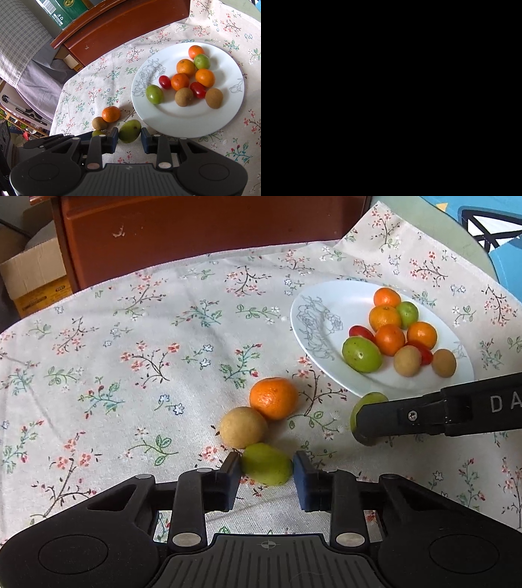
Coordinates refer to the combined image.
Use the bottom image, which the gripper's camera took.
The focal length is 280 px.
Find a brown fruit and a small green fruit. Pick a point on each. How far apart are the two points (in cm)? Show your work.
Brown fruit: pixel (243, 427), depth ≈ 16.7 cm
Small green fruit: pixel (267, 464), depth ≈ 15.0 cm
Difference across the image ≈ 2.3 cm
Depth difference = 16.7 - 15.0 = 1.7 cm
Straight-line distance = √(difference across the image² + depth difference²) = √(2.3² + 1.7²) = 2.9 cm
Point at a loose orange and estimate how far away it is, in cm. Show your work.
Position in the image: (273, 398)
Opposite edges: (249, 399), (297, 399)
Size in the image = 297 - 249 = 48 px
Physical size ≈ 3.3 cm
Distance from the camera = focal length · physical size / size in the image = 280 · 3.3 / 48 = 19.2 cm
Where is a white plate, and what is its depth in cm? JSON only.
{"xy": [317, 319], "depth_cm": 26.5}
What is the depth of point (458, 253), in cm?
28.6
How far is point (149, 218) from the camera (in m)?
0.252
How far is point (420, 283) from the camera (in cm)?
34.8
